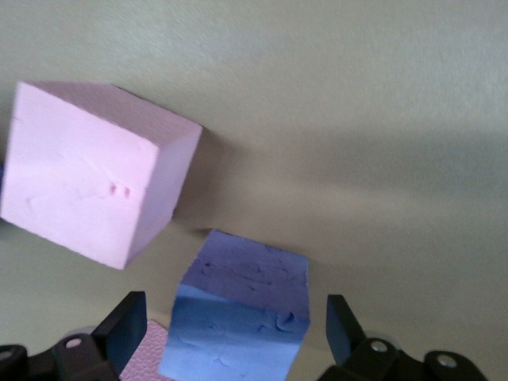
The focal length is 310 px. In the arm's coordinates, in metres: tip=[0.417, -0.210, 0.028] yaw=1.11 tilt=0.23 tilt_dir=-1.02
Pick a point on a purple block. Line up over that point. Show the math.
Purple block: pixel (99, 156)
Going straight down, the gripper lands at: (237, 310)
Offset right in the image ≈ -0.048 m
Offset up in the image ≈ 0.086 m
Image right, in the arm's axes = (cos(yaw), sin(yaw)) = (cos(1.11), sin(1.11)) = (0.445, 0.896)
Image up, in the arm's axes = (-sin(yaw), cos(yaw)) = (-0.896, 0.445)
Move = offset right × image right + offset up × image up = -0.048 × (0.445, 0.896) + 0.086 × (-0.896, 0.445) = (-0.098, -0.005) m
Goal = tip + move = (0.417, -0.210) + (-0.098, -0.005) = (0.319, -0.215) m
Length of the move = √((-0.098)² + (-0.005)²) = 0.098 m
Lined up before moving (within 0.02 m)? 0.098 ≥ 0.02, so no
